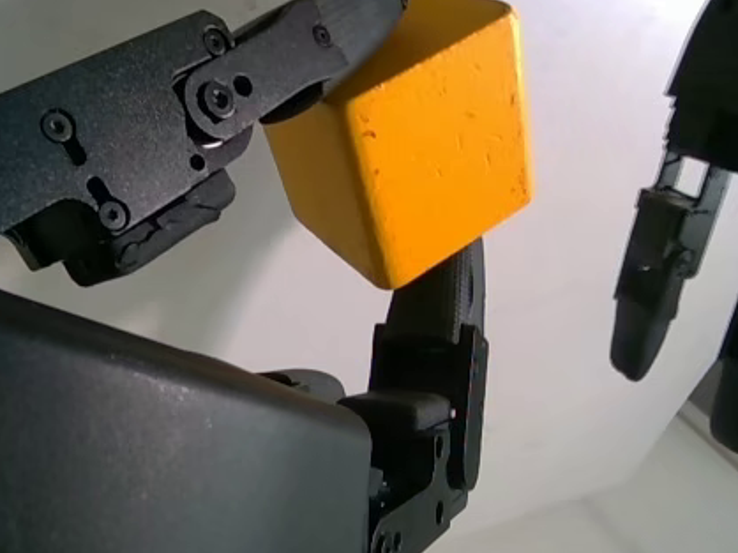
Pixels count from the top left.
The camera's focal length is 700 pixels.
From the viewpoint of this shot, is the point at (135, 453) under 5 cm away? (Y/N) Answer: N
Could you check which is nearer to the camera, the point at (544, 484) or the point at (196, 492)? Answer: That's the point at (196, 492).
How far is it from the point at (544, 484) over to the point at (255, 202)? Answer: Straight line: 55.9 cm.
please estimate depth for the point at (592, 409) Answer: It's about 69.3 cm away.
Which sits closer to the camera, the point at (673, 384) or the point at (255, 202), in this frame? Answer: The point at (255, 202) sits closer.
